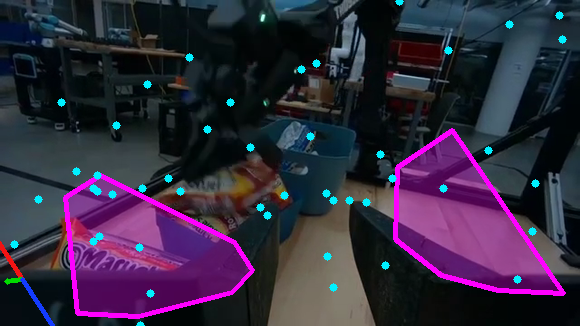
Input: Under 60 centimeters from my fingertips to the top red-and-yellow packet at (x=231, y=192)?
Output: Yes.
